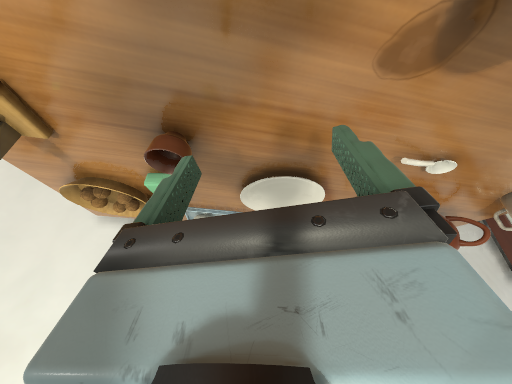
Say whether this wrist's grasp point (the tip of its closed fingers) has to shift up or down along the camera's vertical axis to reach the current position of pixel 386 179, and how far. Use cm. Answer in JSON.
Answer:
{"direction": "down", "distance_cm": 2.6}

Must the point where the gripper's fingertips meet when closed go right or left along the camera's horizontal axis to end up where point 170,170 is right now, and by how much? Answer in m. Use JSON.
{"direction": "left", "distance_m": 0.146}

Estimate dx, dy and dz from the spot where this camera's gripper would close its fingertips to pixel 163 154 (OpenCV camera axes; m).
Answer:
(-0.158, -0.030, 0.156)

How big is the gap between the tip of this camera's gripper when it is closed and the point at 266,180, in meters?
0.237

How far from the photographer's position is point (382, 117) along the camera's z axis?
0.253m

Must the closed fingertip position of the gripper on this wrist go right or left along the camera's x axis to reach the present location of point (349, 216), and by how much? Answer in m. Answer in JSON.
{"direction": "right", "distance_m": 0.026}

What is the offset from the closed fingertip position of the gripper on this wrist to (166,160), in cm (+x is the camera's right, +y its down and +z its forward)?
(-15.4, -2.1, 15.8)

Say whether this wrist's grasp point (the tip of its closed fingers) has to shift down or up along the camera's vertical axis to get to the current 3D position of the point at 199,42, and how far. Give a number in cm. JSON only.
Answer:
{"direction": "up", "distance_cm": 11.7}

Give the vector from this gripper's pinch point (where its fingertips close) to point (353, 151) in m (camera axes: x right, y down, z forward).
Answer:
(0.052, 0.009, -0.044)

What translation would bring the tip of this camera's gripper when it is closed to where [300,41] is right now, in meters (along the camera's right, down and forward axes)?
(0.040, -0.115, 0.030)

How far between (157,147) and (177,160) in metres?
0.064

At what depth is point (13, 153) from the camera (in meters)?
0.349

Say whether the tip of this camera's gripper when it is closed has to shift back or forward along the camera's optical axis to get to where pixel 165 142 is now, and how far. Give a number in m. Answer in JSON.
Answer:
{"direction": "forward", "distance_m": 0.108}

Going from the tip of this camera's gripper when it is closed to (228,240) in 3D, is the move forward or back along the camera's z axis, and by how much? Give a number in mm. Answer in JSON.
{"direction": "back", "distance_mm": 88}

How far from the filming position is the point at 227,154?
33.3 cm

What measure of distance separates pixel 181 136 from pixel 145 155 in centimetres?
6.0

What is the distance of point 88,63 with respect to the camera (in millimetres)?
203

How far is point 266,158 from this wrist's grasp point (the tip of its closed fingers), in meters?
0.193

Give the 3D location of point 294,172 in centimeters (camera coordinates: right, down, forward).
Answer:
(7.9, -4.0, 37.7)

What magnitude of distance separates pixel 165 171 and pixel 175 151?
0.063 m
